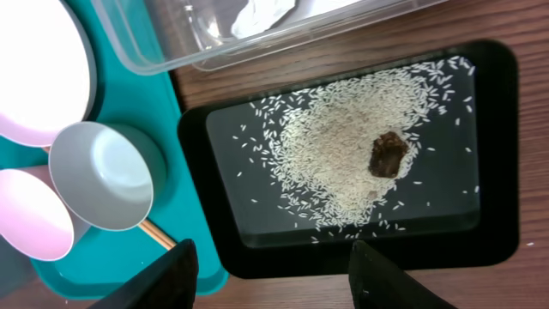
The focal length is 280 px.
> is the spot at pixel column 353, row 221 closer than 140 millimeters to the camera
no
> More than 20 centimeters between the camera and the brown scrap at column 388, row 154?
yes
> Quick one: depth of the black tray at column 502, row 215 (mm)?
Its depth is about 243 millimeters.
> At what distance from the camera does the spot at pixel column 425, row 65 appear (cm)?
Close to 23.7 centimeters.
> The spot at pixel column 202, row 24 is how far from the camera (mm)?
258 millimeters or so.
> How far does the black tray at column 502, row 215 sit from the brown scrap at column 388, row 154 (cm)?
Around 11.2 centimeters.
